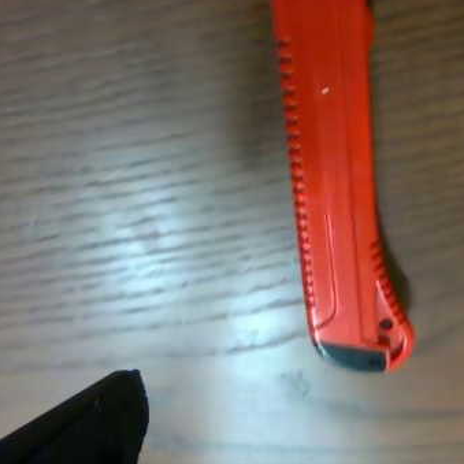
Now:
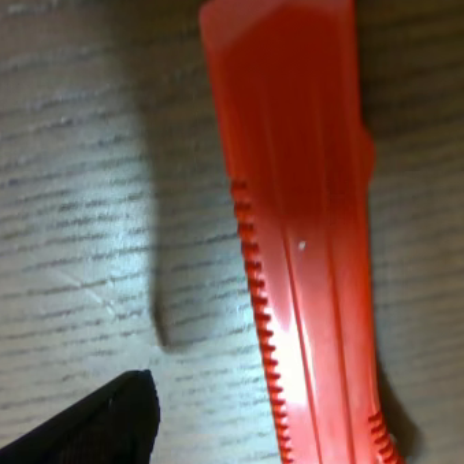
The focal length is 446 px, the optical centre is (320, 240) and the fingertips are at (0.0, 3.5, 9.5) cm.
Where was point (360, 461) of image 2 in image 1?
[363, 286]
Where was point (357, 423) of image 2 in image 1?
[361, 249]
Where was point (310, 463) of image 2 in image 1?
[325, 289]
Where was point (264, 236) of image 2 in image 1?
[299, 84]
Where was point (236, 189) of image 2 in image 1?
[281, 47]
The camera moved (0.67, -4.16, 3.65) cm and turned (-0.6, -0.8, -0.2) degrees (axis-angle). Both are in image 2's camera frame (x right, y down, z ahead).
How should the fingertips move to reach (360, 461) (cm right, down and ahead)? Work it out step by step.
Match in image 1: (363, 286)
Lens distortion: small
Corrected for the turn = (363, 286) rotated by (0.6, 0.8, 0.2) degrees = (369, 282)
Shift in y = 282 - 461 = -179 px
Pixels from centre = 282 - 240 = 42 px
Depth = (focal length * move down - pixels from centre * move ahead) / shift = (446 * (-4.16) - 42 * 3.65) / (-179) = (-1855.36 - 153.3) / (-179) = -2008.66 / (-179) = 11.2 cm
Right of the camera = (x - centre x) * depth / focal length = (360 - 320) * 11.2 / 446 = 1.0 cm
Down from the camera = (y - centre y) * depth / focal length = (461 - 240) * 11.2 / 446 = 5.5 cm
Offset = (right, down, depth) - fingertips = (1.0, 5.5, 11.2) - (0.0, 3.5, 9.5) = (1.0, 2.0, 1.7) cm
Between the fingers? no
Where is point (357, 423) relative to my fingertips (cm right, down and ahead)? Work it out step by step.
Match in image 1: (361, 249)
Lens distortion: small
Corrected for the turn = (361, 249) rotated by (0.6, 0.8, 0.2) degrees = (367, 244)
Shift in y = 244 - 423 = -179 px
Pixels from centre = 244 - 240 = 4 px
Depth = (focal length * move down - pixels from centre * move ahead) / shift = (446 * (-4.16) - 4 * 3.65) / (-179) = (-1855.36 - 14.6) / (-179) = -1869.96 / (-179) = 10.4 cm
Right of the camera = (x - centre x) * depth / focal length = (357 - 320) * 10.4 / 446 = 0.9 cm
Down from the camera = (y - centre y) * depth / focal length = (423 - 240) * 10.4 / 446 = 4.3 cm
Offset = (right, down, depth) - fingertips = (0.9, 4.3, 10.4) - (0.0, 3.5, 9.5) = (0.9, 0.8, 0.9) cm
Between the fingers? maybe
